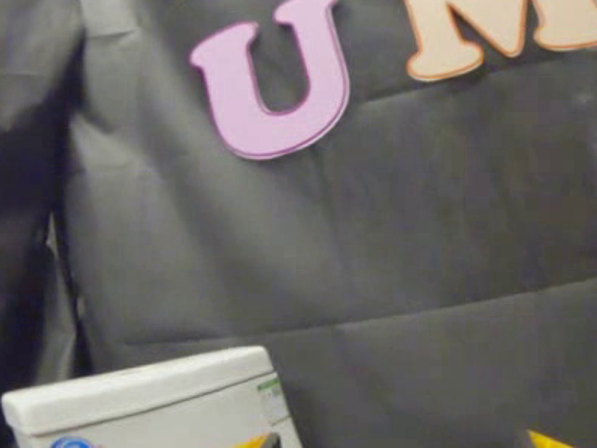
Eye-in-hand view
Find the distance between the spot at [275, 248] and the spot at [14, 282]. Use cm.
49.2
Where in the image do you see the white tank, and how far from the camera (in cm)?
[151, 429], 43.3cm
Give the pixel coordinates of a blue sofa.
Blue sofa not visible
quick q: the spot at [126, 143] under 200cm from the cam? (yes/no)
Yes
